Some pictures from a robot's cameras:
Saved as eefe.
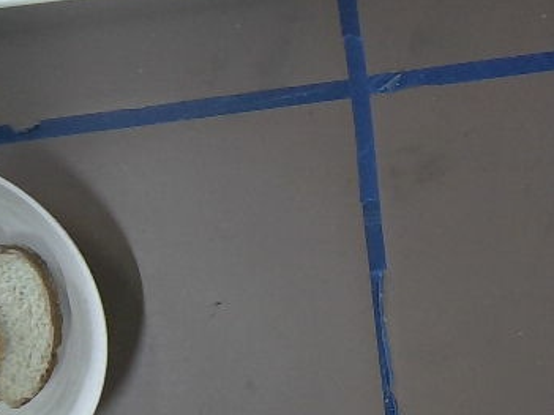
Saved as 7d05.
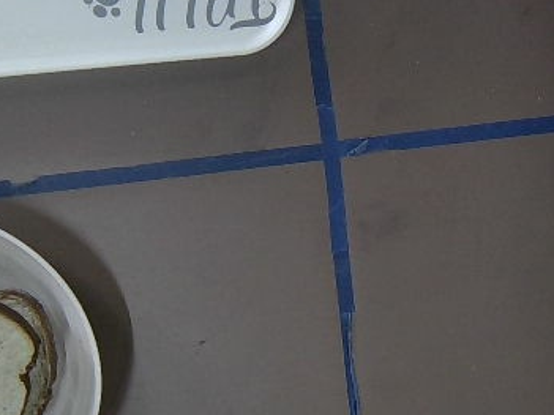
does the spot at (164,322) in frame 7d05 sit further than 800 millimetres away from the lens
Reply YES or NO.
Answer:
NO
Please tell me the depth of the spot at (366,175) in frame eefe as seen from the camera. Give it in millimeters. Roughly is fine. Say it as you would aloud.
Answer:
four hundred three millimetres
